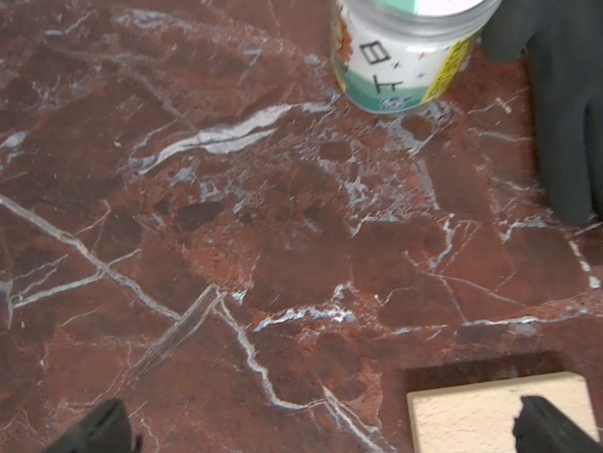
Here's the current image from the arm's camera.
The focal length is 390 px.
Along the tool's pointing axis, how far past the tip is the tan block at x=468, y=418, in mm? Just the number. 64
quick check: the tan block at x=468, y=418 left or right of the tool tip right
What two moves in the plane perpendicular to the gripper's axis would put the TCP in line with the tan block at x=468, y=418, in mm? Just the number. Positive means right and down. 72, 91
